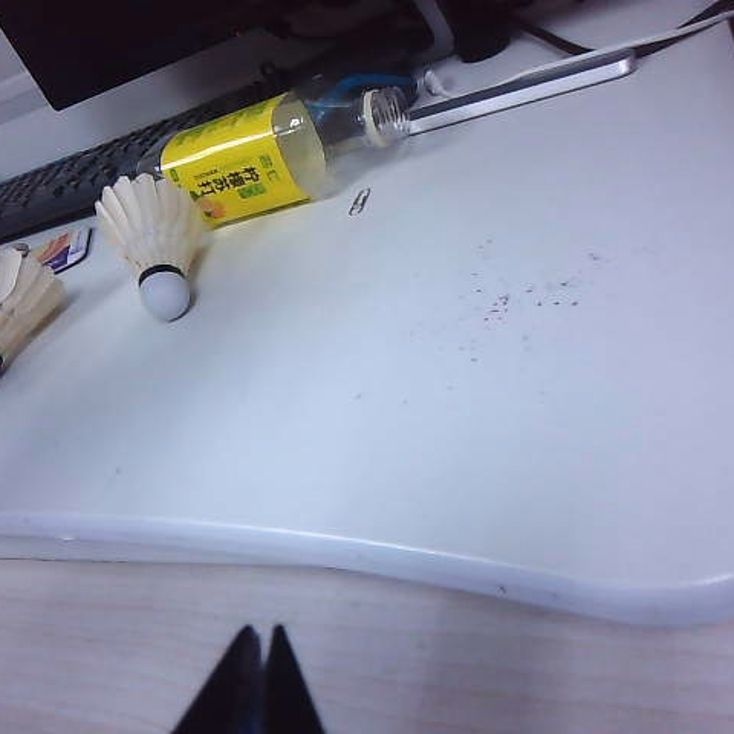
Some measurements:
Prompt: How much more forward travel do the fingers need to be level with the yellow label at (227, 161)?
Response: 36.1 centimeters more.

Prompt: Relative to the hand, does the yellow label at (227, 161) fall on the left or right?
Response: My answer: left.

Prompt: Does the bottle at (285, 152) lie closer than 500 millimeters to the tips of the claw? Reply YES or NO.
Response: YES

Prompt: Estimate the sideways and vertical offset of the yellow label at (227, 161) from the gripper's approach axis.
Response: The gripper should go 6.3 centimeters to the left and 3.4 centimeters down.

